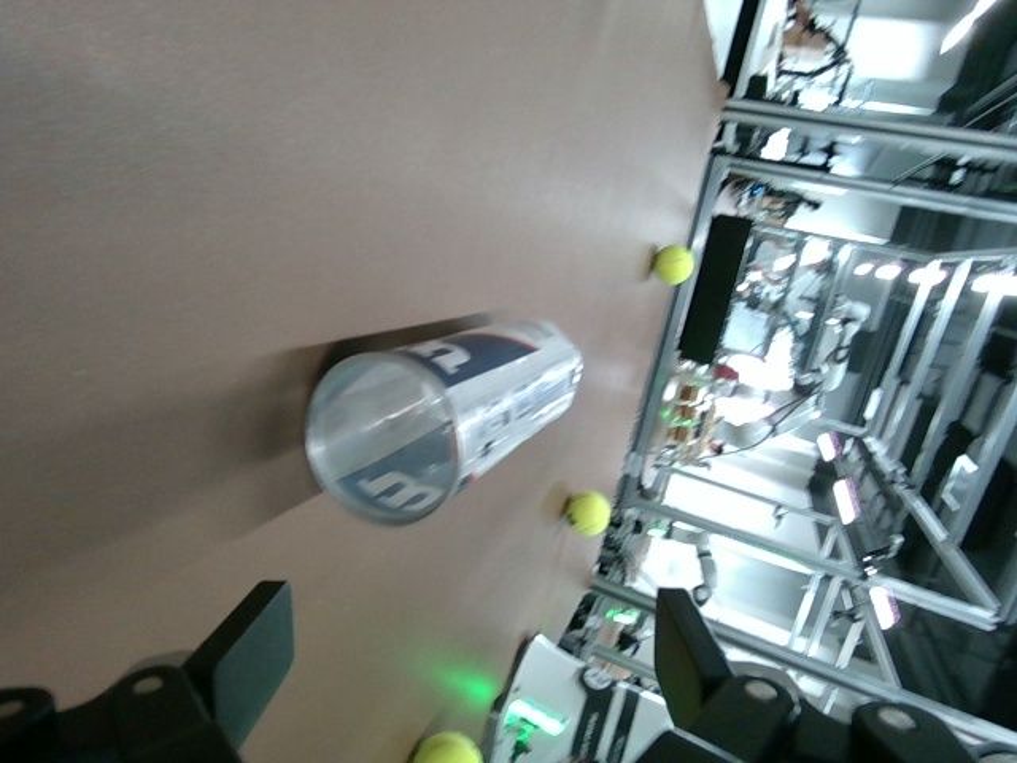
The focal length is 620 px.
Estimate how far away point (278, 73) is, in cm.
20.0
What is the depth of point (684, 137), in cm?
101.5
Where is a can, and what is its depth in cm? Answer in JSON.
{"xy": [437, 414], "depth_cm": 25.8}
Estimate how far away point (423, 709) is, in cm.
54.4
